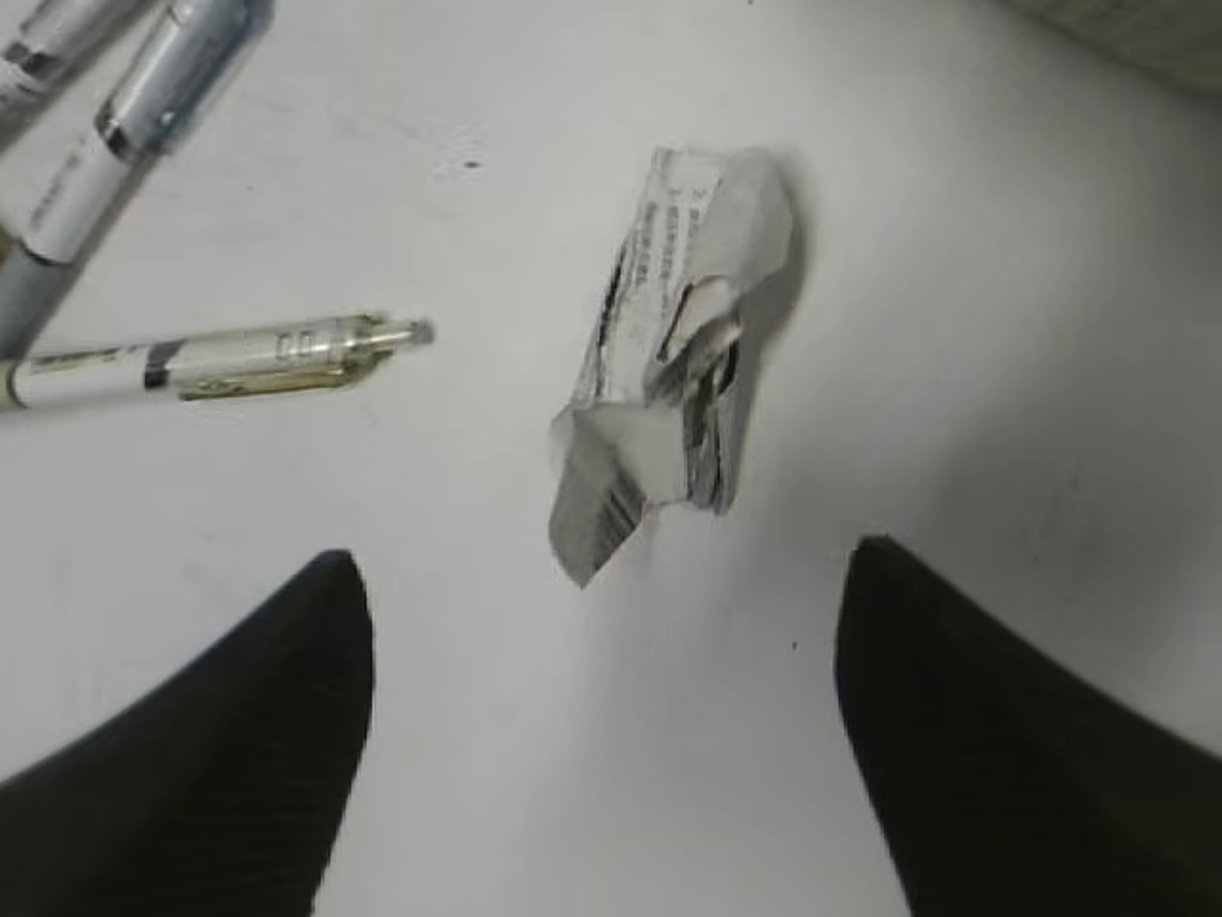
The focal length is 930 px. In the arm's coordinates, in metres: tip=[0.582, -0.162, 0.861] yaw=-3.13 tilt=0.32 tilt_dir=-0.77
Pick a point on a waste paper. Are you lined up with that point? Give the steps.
Waste paper: at (669, 363)
Going straight down, the gripper lands at: (683, 476)
Offset right in the picture ≈ -0.001 m
Offset up in the picture ≈ 0.025 m
Picture right, in the arm's axes = (cos(yaw), sin(yaw)) = (cos(-3.13), sin(-3.13)) = (-1.000, -0.012)
Picture up, in the arm's axes = (-sin(yaw), cos(yaw)) = (0.012, -1.000)
Move = offset right × picture right + offset up × picture up = -0.001 × (-1.000, -0.012) + 0.025 × (0.012, -1.000) = (0.001, -0.025) m
New position = tip + move = (0.582, -0.162) + (0.001, -0.025) = (0.583, -0.187) m
Length of the move = √(0.001² + (-0.025)²) = 0.025 m
Lined up (within 0.02 m)? 0.025 ≥ 0.02, so no
